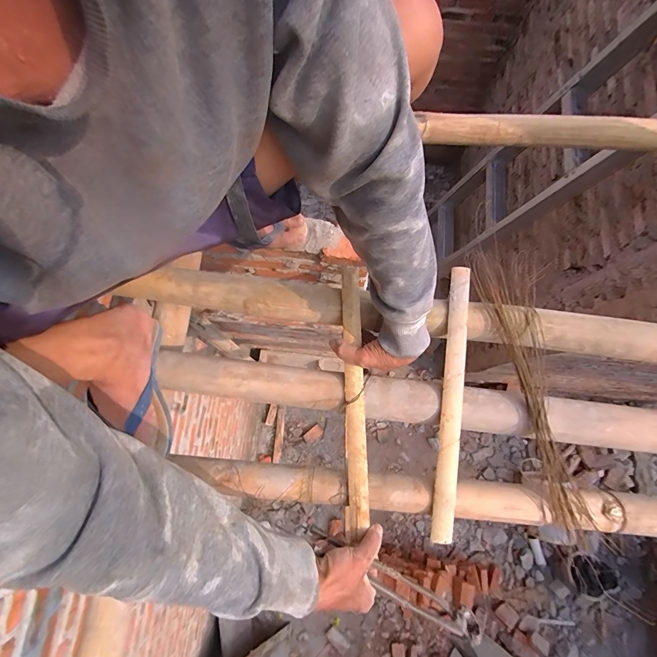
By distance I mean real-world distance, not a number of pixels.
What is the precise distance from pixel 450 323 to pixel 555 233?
1.357 meters

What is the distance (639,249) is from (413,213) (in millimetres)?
1085

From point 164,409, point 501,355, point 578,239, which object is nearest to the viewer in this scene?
point 164,409

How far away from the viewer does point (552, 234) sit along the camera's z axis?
1.540 m

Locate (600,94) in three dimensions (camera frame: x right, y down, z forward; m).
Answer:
(1.081, -0.932, 1.349)

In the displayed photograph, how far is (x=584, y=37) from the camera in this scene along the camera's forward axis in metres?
1.621

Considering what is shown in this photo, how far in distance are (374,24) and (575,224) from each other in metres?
1.519

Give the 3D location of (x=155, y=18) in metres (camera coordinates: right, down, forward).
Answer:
(-0.089, -0.159, 0.173)

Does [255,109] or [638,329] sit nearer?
[255,109]

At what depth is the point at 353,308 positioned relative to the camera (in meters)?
0.532

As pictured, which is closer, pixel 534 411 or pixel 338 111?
pixel 338 111

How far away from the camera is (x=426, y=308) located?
0.415 metres

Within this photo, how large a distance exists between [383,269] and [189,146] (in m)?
0.226

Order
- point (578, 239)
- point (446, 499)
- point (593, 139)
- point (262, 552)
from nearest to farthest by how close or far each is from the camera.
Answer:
point (262, 552), point (446, 499), point (593, 139), point (578, 239)

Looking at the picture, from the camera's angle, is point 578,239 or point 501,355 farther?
point 501,355

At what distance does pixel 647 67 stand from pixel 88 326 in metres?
1.745

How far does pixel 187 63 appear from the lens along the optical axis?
21.3cm

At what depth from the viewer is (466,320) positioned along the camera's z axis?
1.712 feet

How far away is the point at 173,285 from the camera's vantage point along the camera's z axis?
1.868ft

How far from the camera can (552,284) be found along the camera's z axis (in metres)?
1.482

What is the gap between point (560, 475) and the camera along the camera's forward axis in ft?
1.555

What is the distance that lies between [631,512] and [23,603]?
3.883 feet

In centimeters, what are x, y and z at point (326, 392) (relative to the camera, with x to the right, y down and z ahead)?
(-0.3, 9.8, 51.8)
